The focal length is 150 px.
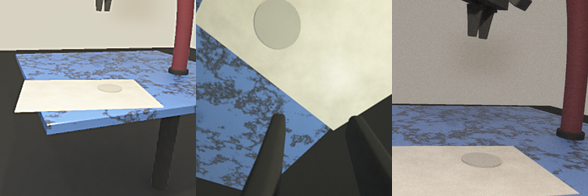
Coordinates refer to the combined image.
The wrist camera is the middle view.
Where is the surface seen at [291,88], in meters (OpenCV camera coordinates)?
(-0.006, -0.023, 0.373)

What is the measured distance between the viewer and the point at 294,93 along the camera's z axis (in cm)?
38.1

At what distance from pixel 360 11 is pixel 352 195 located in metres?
2.40

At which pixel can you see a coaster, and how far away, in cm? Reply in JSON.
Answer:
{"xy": [277, 23], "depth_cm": 28.8}

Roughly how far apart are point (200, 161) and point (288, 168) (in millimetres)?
1321

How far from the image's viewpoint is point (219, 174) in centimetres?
61.9

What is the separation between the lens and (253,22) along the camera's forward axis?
293 millimetres

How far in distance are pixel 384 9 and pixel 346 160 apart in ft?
5.28

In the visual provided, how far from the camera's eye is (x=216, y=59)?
0.34 m

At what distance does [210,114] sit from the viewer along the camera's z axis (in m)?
0.43

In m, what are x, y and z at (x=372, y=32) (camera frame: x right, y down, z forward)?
(0.150, -0.126, 0.292)

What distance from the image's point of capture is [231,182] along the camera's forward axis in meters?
0.65

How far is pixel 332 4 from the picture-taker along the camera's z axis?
0.884 feet

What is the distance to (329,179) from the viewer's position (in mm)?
1841

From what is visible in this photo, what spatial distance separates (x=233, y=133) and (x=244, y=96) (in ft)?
0.51
